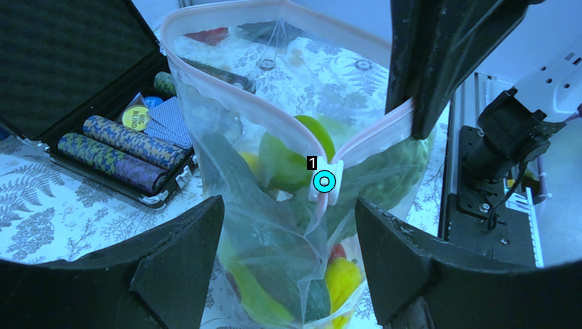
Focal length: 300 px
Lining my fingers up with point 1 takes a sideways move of 1.4 cm to the right.
